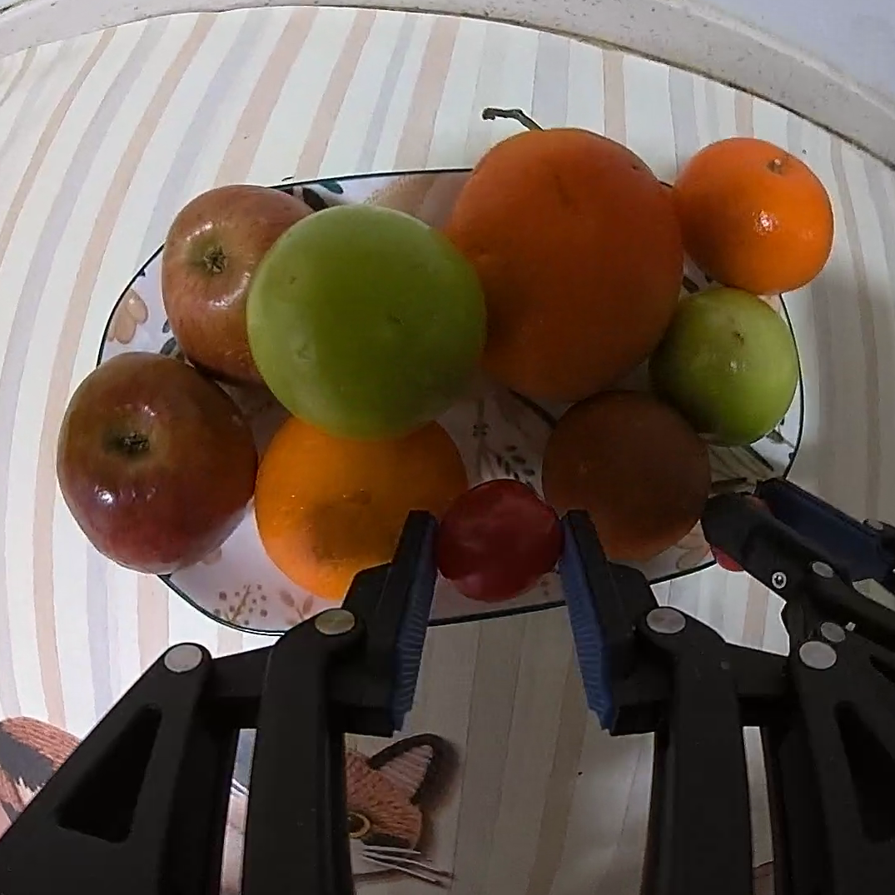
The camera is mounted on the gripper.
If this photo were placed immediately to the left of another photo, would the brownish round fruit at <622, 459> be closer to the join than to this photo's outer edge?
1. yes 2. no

1. yes

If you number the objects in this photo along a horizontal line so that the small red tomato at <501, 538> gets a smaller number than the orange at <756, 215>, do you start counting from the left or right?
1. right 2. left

2. left

